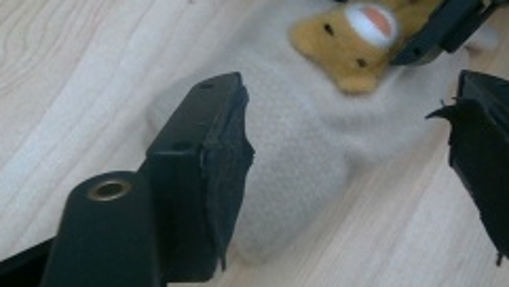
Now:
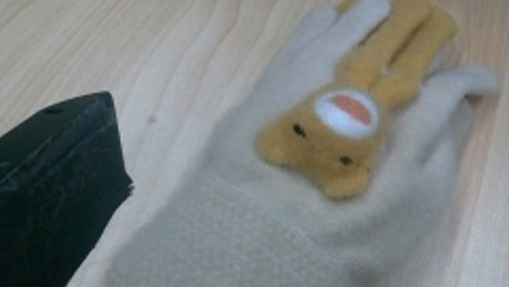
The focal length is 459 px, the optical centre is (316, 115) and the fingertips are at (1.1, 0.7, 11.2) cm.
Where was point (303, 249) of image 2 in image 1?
[312, 124]
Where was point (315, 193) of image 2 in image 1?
[330, 84]
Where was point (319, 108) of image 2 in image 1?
[350, 14]
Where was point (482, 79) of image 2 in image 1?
[485, 35]
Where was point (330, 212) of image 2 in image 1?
[339, 101]
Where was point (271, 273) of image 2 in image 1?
[284, 135]
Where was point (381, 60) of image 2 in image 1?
out of view
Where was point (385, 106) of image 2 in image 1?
[402, 28]
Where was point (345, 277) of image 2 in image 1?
[340, 155]
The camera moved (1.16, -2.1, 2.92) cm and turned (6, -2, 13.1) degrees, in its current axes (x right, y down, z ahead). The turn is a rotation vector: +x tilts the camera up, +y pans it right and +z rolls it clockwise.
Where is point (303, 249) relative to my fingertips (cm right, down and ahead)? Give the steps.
In image 1: (312, 124)
Lens distortion: small
With the camera's turn undone = (312, 124) rotated by (-6, 2, -13.1) degrees = (336, 171)
Shift in y = 171 - 249 = -78 px
Pixels from centre = 171 - 115 = 56 px
Depth = (focal length · move down - pixels from centre · move ahead) / shift = (459 · (-2.1) - 56 · 2.92) / (-78) = (-963.9 - 163.52) / (-78) = -1127.42 / (-78) = 14.5 cm
Right of the camera = (x - centre x) · depth / focal length = (303 - 316) · 14.5 / 459 = -0.4 cm
Down from the camera = (y - centre y) · depth / focal length = (249 - 115) · 14.5 / 459 = 4.2 cm
From the fingertips = (right, down, depth) - fingertips = (-0.4, 4.2, 14.5) - (1.1, 0.7, 11.2) = (-1.5, 3.5, 3.3) cm
Between the fingers? no
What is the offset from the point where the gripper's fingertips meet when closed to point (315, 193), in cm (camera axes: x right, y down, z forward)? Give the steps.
In image 1: (330, 84)
Lens distortion: small
With the camera's turn undone = (330, 84) rotated by (-6, 2, -13.1) degrees = (344, 128)
Shift in y = 128 - 193 = -65 px
Pixels from centre = 128 - 115 = 13 px
Depth = (focal length · move down - pixels from centre · move ahead) / shift = (459 · (-2.1) - 13 · 2.92) / (-65) = (-963.9 - 37.96) / (-65) = -1001.86 / (-65) = 15.4 cm
Right of the camera = (x - centre x) · depth / focal length = (315 - 316) · 15.4 / 459 = 0.0 cm
Down from the camera = (y - centre y) · depth / focal length = (193 - 115) · 15.4 / 459 = 2.6 cm
From the fingertips = (right, down, depth) - fingertips = (0.0, 2.6, 15.4) - (1.1, 0.7, 11.2) = (-1.1, 1.9, 4.2) cm
Between the fingers? no
